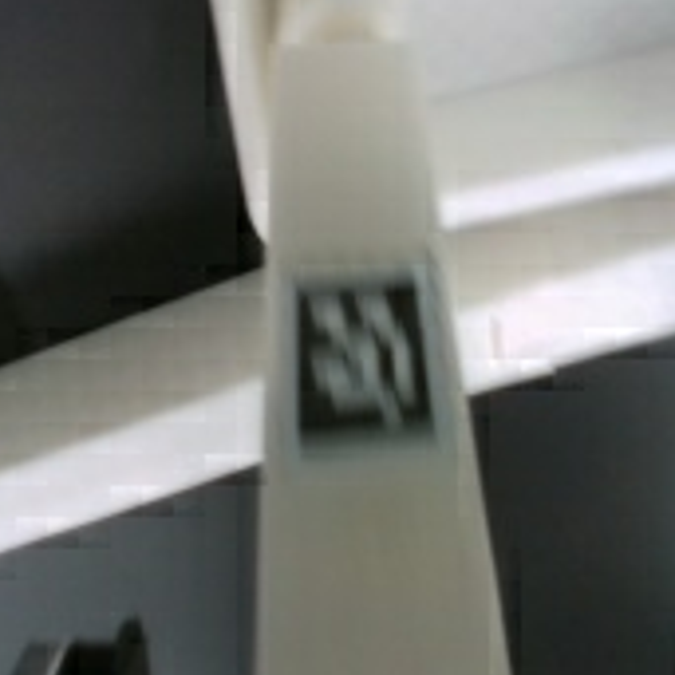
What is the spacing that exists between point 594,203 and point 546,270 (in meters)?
0.016

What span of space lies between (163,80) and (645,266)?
131 millimetres

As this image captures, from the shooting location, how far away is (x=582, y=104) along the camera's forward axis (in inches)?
6.11

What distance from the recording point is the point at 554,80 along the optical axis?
158 millimetres

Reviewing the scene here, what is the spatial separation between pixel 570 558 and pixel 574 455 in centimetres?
4.6

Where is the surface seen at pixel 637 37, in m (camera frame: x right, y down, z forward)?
(0.078, -0.044, 0.159)

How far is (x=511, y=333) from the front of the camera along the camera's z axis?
16.7cm

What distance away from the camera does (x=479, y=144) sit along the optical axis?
0.157 metres

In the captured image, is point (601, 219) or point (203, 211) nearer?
point (601, 219)

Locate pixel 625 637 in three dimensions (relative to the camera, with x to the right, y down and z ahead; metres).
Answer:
(0.150, 0.088, 0.318)

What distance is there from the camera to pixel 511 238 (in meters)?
0.164

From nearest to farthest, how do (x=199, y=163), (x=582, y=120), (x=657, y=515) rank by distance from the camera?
(x=582, y=120) < (x=199, y=163) < (x=657, y=515)

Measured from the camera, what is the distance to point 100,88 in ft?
0.556

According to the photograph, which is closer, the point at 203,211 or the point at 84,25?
the point at 84,25

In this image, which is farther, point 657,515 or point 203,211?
point 657,515

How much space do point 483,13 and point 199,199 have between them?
0.276 feet

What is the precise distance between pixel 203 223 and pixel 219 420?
3.4 centimetres

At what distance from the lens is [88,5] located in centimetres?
16.0

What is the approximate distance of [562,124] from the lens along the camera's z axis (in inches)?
6.11

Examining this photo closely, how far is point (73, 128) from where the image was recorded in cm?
17.5

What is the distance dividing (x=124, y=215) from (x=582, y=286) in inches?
5.11

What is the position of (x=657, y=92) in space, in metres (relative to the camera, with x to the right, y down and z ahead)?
(0.082, -0.035, 0.158)

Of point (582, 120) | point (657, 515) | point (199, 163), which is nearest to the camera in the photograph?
point (582, 120)
